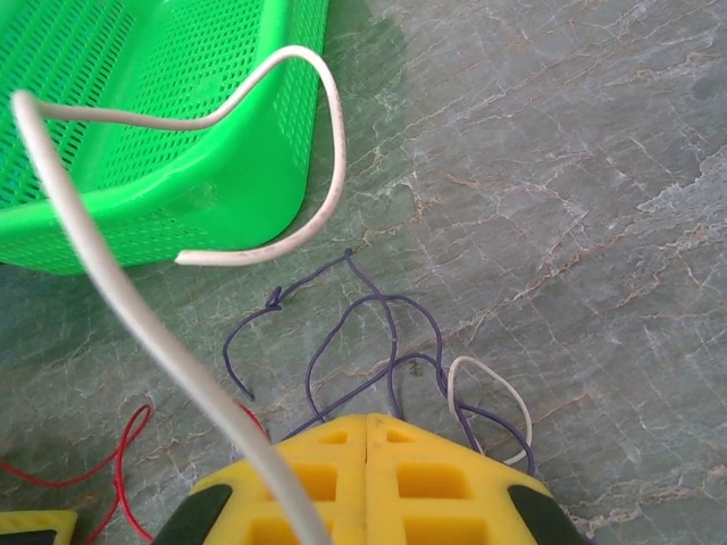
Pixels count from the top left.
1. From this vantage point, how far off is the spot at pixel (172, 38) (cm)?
about 39.7 centimetres
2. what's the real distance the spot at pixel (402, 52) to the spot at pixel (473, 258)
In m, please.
about 0.162 metres
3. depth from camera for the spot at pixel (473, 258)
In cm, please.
about 21.0 centimetres
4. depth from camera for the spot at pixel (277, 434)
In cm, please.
about 20.4 centimetres
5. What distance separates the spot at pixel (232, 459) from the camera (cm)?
about 20.7 centimetres
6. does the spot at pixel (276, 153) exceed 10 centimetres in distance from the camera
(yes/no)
yes
